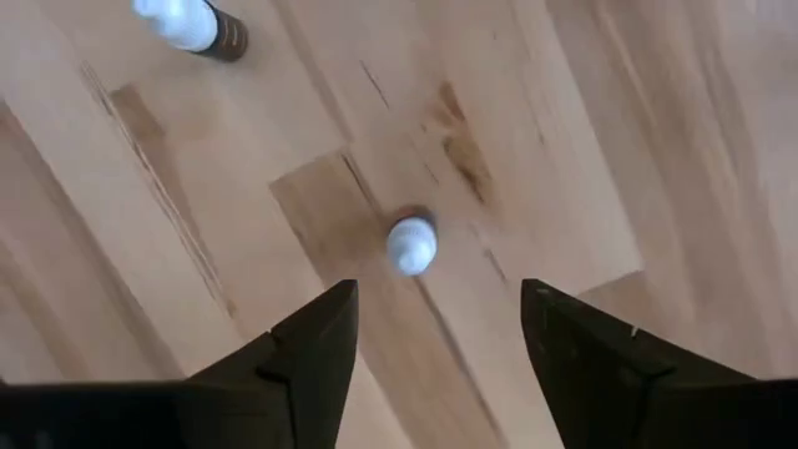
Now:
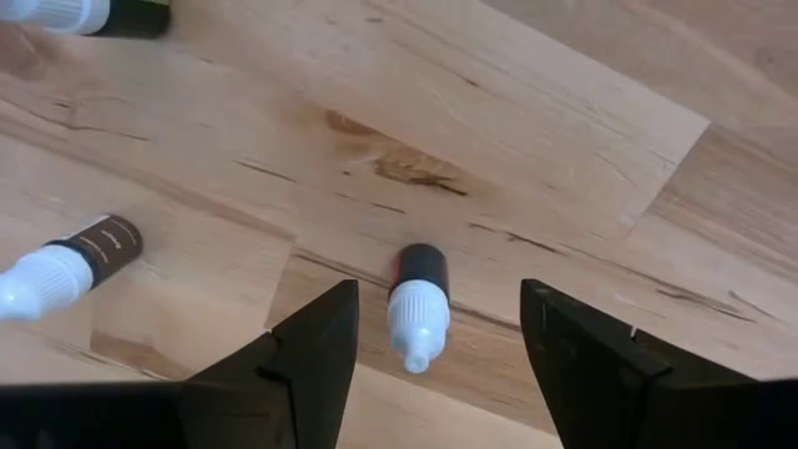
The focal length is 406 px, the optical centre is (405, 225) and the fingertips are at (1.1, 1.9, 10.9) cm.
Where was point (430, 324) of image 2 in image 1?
[423, 252]
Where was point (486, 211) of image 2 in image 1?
[486, 222]
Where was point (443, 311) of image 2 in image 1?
[432, 253]
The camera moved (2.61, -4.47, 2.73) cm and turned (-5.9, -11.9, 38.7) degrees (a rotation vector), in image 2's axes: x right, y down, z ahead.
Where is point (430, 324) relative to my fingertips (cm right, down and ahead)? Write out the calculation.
Same point in image 1: (423, 252)
Lens distortion: small
With the camera's turn undone = (423, 252) rotated by (5.9, 11.9, -38.7) degrees = (503, 167)
Shift in y = 167 - 324 = -157 px
Pixels from centre = 167 - 225 = -58 px
Depth = (focal length * move down - pixels from centre * move ahead) / shift = (406 * (-4.47) - (-58) * 2.73) / (-157) = (-1814.82 - (-158.34)) / (-157) = -1656.48 / (-157) = 10.6 cm
Right of the camera = (x - centre x) * depth / focal length = (430 - 405) * 10.6 / 406 = 0.7 cm
Down from the camera = (y - centre y) * depth / focal length = (324 - 225) * 10.6 / 406 = 2.6 cm
From the fingertips = (right, down, depth) - fingertips = (0.7, 2.6, 10.6) - (1.1, 1.9, 10.9) = (-0.4, 0.7, -0.3) cm
Would the fingertips close on that exact spot? yes
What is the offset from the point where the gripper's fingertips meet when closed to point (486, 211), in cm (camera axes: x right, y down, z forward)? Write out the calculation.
Same point in image 1: (486, 222)
Lens distortion: small
With the camera's turn undone = (486, 222) rotated by (5.9, 11.9, -38.7) degrees = (538, 99)
Shift in y = 99 - 211 = -112 px
Pixels from centre = 99 - 225 = -126 px
Depth = (focal length * move down - pixels from centre * move ahead) / shift = (406 * (-4.47) - (-126) * 2.73) / (-112) = (-1814.82 - (-343.98)) / (-112) = -1470.84 / (-112) = 13.1 cm
Right of the camera = (x - centre x) * depth / focal length = (486 - 405) * 13.1 / 406 = 2.6 cm
Down from the camera = (y - centre y) * depth / focal length = (211 - 225) * 13.1 / 406 = -0.5 cm
From the fingertips = (right, down, depth) - fingertips = (2.6, -0.5, 13.1) - (1.1, 1.9, 10.9) = (1.5, -2.4, 2.2) cm
Would the fingertips close on that exact spot? no
